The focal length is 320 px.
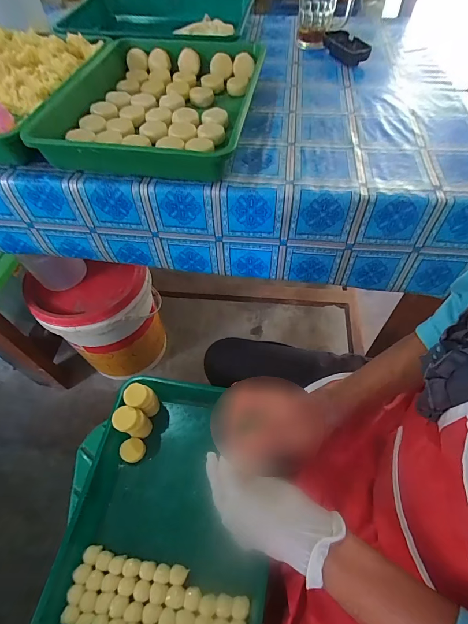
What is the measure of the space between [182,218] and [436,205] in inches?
13.04

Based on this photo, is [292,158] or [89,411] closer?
[292,158]

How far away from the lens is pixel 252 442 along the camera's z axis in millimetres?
341

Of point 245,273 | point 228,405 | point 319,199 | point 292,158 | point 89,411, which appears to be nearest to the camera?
point 228,405

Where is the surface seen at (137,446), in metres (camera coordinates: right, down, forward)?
(-0.155, 0.221, 0.507)

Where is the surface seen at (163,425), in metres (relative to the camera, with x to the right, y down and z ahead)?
(-0.118, 0.196, 0.536)

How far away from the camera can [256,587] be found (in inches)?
15.76

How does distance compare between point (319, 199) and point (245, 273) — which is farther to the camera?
point (245, 273)

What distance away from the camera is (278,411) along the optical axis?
355 millimetres

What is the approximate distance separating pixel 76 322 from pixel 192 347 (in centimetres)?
44.8

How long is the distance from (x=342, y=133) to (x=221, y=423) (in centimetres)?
45.4

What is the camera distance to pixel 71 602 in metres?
0.39

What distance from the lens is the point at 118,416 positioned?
482 mm

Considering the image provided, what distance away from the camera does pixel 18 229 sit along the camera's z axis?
0.52m

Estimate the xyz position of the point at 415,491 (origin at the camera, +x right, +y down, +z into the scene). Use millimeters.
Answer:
(192, 191, 314)

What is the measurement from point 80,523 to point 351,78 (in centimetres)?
85.9

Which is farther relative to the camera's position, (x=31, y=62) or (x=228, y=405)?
(x=31, y=62)

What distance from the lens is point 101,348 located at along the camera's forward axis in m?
0.91

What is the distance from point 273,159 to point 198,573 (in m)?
0.58

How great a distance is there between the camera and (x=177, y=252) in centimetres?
52.0

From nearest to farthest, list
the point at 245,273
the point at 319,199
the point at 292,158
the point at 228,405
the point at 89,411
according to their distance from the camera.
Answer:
the point at 228,405, the point at 319,199, the point at 292,158, the point at 245,273, the point at 89,411

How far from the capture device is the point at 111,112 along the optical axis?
20.96 inches

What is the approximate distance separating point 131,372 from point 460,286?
0.96m
